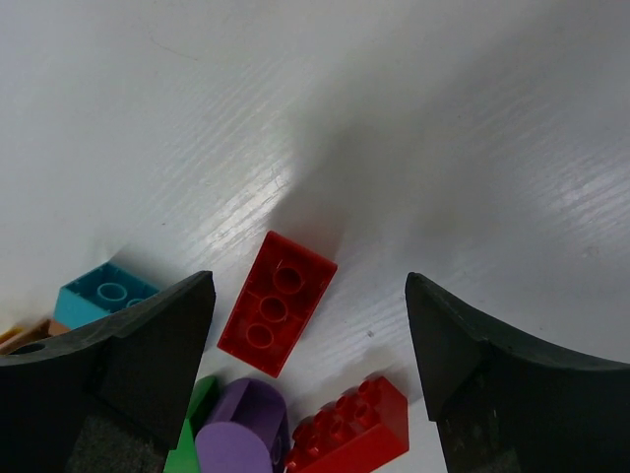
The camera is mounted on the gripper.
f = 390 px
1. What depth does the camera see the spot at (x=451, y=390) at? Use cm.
I'd estimate 9.6 cm.
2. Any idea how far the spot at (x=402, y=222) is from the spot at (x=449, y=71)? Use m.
Straight line: 0.061 m.
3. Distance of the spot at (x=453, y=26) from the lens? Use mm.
I'd say 139 mm.
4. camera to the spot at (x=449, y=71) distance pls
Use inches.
5.7 in or so.
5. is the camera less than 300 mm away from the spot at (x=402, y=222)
yes
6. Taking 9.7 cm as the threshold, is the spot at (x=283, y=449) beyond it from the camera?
yes
